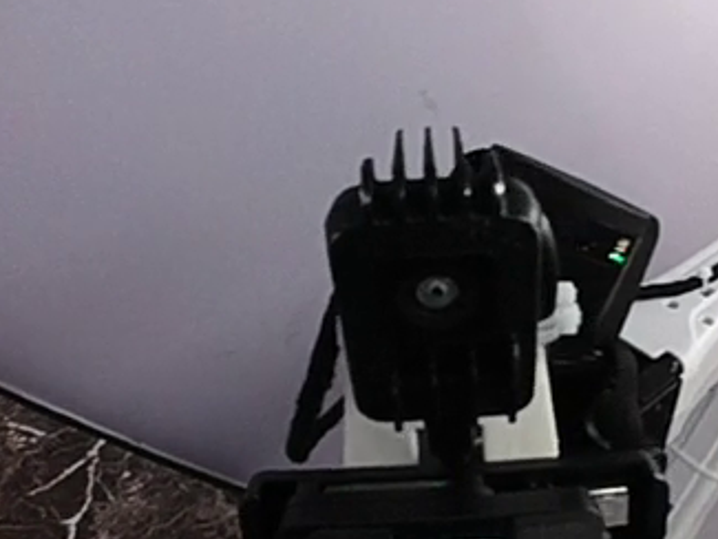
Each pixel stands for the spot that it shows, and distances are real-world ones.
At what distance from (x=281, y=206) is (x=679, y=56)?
380 millimetres

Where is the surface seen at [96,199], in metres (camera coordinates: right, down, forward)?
(-0.257, -0.068, 0.710)

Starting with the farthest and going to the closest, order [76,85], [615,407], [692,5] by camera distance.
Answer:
[76,85]
[692,5]
[615,407]

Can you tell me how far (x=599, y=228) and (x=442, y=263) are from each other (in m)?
0.107

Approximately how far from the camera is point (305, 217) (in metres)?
0.689

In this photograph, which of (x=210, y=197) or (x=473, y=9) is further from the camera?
(x=210, y=197)

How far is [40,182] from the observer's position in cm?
71.4

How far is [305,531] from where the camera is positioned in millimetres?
157

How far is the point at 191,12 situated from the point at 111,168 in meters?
0.166

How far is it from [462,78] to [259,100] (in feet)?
0.591

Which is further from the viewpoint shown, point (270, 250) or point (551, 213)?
point (270, 250)

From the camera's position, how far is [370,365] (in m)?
0.139

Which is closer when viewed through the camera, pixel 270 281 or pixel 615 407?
pixel 615 407

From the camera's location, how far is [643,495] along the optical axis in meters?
0.165

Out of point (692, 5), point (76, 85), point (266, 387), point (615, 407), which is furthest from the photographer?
point (266, 387)

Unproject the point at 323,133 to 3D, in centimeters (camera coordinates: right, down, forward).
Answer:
(-3.2, -11.9, 66.5)

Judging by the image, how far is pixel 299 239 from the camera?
0.695 metres

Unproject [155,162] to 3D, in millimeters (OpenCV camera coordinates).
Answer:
(-191, -100, 692)

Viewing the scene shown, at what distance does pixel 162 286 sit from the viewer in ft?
2.381

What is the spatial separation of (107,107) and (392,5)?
0.922 feet

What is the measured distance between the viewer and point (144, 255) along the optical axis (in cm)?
71.8

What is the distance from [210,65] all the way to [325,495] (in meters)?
0.558

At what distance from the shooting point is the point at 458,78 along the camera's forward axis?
636mm
